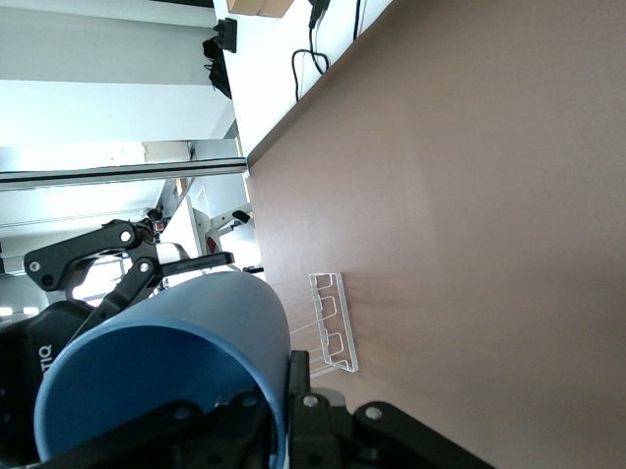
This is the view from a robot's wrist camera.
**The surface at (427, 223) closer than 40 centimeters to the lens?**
No.

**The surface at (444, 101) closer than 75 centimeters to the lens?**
Yes.

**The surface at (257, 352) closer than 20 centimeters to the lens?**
Yes.

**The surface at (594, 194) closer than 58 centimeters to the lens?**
Yes.

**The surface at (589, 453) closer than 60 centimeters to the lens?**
Yes.

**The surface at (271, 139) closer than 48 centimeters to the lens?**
No.

